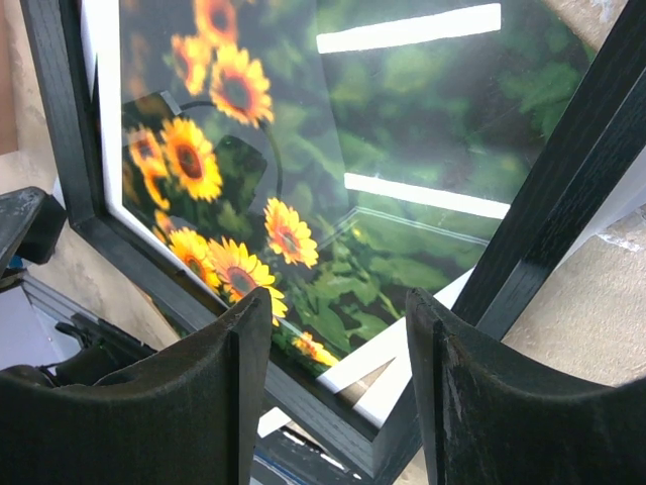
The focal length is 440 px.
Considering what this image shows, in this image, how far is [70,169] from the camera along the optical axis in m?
0.361

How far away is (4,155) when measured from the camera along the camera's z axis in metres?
0.519

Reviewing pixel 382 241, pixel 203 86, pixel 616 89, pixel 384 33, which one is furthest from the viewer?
pixel 203 86

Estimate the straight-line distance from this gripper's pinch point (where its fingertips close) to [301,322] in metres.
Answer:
0.150

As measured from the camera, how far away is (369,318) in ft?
0.822

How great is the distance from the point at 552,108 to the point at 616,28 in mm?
33

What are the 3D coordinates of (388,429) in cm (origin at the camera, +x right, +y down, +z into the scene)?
(3.8, 11.0, 25.3)

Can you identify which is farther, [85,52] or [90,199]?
[90,199]

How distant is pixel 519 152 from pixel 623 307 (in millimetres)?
73

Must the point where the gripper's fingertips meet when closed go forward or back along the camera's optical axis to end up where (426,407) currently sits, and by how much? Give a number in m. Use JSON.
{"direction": "back", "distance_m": 0.037}

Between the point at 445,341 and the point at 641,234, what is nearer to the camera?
the point at 445,341

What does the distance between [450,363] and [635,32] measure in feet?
0.331

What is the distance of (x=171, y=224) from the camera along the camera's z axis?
13.55 inches

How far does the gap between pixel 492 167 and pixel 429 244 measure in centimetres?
4.8

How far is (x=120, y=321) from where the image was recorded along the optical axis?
52.7 centimetres

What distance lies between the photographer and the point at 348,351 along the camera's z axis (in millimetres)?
275

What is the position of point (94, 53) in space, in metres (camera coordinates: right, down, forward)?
(-0.154, -0.128, 0.304)

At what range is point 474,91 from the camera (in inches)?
6.36

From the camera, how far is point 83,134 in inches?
13.47

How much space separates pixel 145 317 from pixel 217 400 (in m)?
0.425

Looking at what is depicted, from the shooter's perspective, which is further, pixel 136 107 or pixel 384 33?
pixel 136 107

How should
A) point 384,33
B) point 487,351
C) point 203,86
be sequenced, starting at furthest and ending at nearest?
point 203,86 → point 384,33 → point 487,351

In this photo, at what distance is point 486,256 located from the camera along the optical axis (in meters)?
0.178

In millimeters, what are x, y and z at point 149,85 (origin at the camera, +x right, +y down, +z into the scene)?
(-109, -99, 283)

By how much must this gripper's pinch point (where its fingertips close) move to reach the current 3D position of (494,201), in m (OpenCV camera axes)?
(0.064, -0.034, 0.026)

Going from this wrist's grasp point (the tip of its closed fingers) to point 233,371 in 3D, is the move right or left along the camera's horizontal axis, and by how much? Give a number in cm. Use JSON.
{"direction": "left", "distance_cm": 2.5}

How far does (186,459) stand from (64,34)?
319 millimetres
